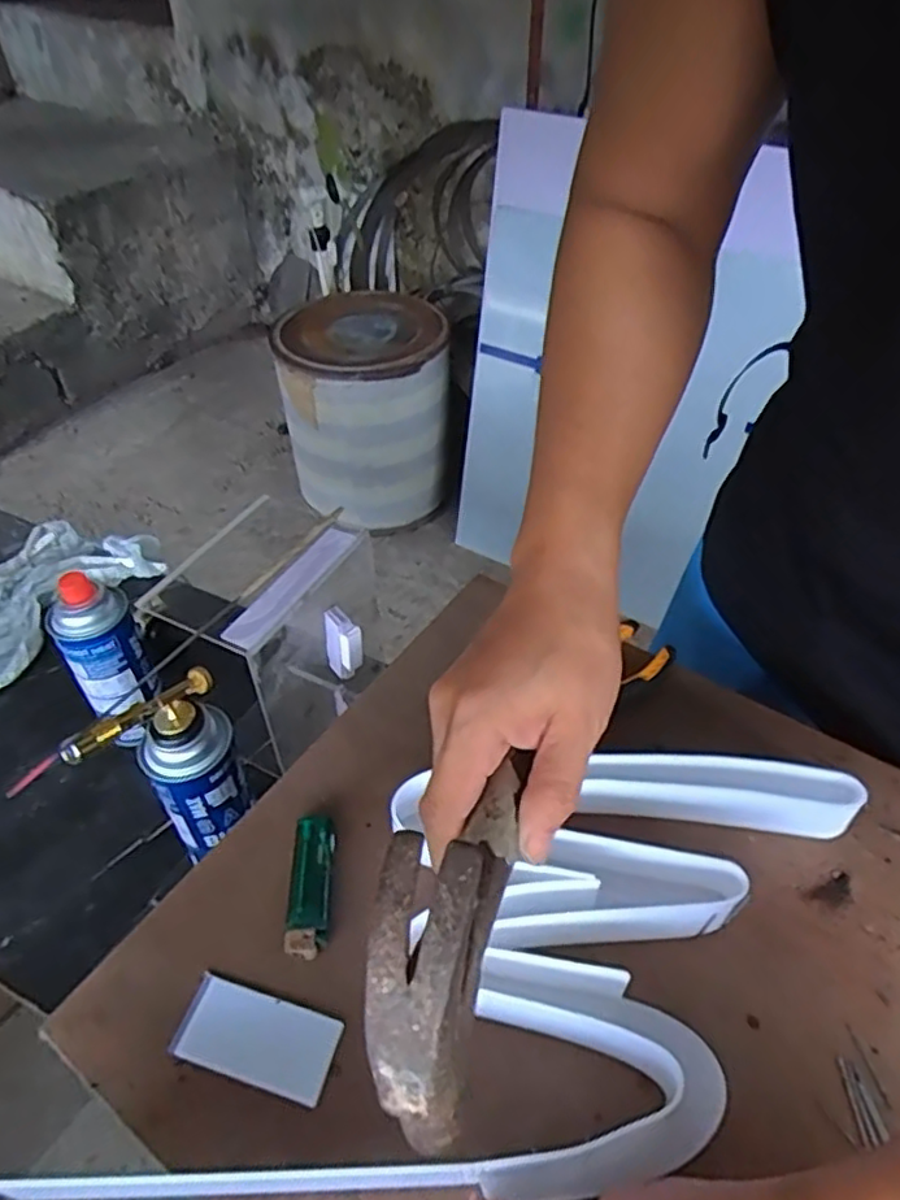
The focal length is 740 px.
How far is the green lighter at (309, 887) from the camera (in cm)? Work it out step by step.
Edge pixels: (316, 812), (303, 959)
Real size ~ 8.8 cm
Size in pixels = sqrt((316 - 303)**2 + (959 - 812)**2) = 148 px
Depth = focal length * real size / size in pixels = 740 * 8.8 / 148 = 44.0 cm
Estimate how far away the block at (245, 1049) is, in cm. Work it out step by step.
Edge pixels: (186, 1012), (331, 1067)
Real size ~ 8.1 cm
Size in pixels = sqrt((331 - 186)**2 + (1067 - 1012)**2) = 155 px
Depth = focal length * real size / size in pixels = 740 * 8.1 / 155 = 38.7 cm
